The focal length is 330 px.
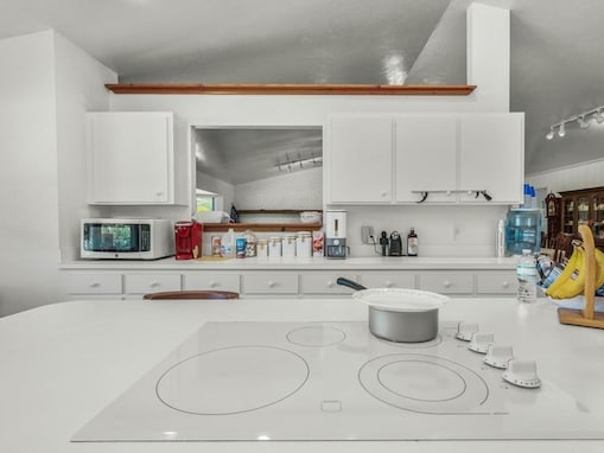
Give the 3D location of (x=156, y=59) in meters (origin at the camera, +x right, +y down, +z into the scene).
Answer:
(-1.19, -1.38, 2.84)

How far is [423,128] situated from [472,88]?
21.2 inches

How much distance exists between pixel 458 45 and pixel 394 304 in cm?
305

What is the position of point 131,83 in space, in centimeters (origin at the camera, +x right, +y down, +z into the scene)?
(-149, -127, 306)

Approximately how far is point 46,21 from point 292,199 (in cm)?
705

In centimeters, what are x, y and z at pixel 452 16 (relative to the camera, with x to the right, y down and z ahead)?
(123, -172, 256)

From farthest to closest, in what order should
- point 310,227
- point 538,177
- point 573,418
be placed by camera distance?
point 538,177 > point 310,227 > point 573,418

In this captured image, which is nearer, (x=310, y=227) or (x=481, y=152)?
(x=481, y=152)

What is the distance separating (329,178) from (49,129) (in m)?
1.94

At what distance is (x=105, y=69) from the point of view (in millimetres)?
2850

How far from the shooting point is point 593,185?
513cm

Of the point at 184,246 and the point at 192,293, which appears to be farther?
the point at 184,246

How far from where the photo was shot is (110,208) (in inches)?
115

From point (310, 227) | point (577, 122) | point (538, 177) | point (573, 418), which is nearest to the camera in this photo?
point (573, 418)

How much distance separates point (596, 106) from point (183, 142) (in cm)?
443

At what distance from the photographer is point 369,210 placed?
106 inches

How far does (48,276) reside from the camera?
8.08ft

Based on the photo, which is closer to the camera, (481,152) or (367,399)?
(367,399)

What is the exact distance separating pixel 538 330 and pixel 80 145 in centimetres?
300

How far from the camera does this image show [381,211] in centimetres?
269

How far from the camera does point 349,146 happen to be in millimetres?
2477

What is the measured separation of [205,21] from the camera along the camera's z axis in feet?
7.83

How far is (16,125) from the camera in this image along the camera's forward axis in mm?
2413
